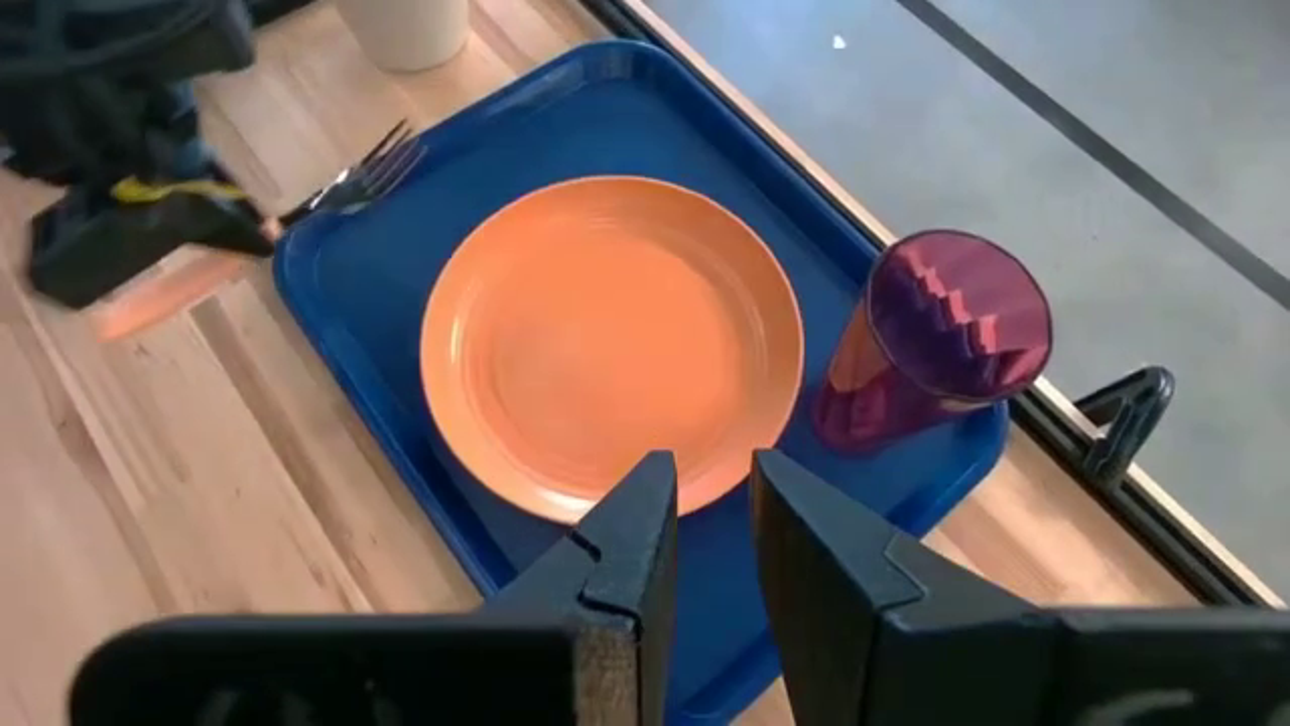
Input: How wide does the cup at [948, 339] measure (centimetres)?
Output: Somewhere near 11.0 centimetres.
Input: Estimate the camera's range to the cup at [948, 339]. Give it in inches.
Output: 12.0 inches, roughly.
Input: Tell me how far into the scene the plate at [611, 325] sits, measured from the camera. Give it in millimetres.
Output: Maybe 462 millimetres.
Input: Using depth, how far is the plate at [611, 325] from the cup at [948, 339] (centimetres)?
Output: ~23.1 centimetres
